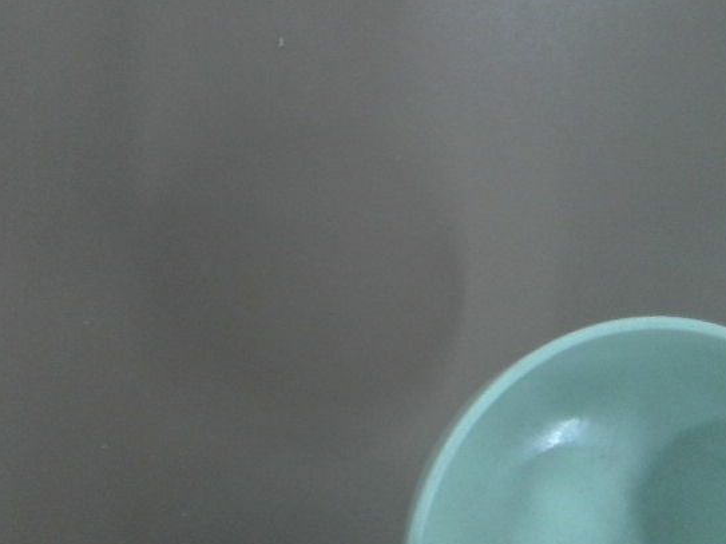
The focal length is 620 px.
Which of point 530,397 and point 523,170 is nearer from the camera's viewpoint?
point 530,397

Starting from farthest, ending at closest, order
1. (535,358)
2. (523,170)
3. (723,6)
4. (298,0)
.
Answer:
(723,6), (523,170), (298,0), (535,358)

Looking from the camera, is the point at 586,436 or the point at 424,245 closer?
the point at 586,436

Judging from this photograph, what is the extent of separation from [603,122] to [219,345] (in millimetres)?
204

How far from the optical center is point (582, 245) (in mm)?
292

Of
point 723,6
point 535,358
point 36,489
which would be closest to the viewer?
point 535,358

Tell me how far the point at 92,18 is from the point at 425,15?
14.0 cm

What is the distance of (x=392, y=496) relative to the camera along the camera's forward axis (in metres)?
0.273

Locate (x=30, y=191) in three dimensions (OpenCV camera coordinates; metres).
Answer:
(-0.130, -0.031, 0.242)

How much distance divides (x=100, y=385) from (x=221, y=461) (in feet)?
0.188

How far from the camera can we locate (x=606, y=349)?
190 millimetres

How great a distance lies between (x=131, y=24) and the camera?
25.0 centimetres

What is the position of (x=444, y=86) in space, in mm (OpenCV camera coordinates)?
(37, -84, 278)

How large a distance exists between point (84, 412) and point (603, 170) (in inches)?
9.89

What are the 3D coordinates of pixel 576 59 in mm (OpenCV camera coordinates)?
(101, -100, 291)

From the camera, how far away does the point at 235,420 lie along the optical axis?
0.259 m

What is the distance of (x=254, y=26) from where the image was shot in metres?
0.260

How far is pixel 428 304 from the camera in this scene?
0.276 m

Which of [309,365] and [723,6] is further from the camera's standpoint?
[723,6]

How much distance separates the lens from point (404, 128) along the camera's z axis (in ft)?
0.898

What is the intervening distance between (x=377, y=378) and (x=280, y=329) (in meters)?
0.048

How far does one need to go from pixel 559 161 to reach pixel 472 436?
150 mm

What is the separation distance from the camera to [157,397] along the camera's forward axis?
0.828 ft
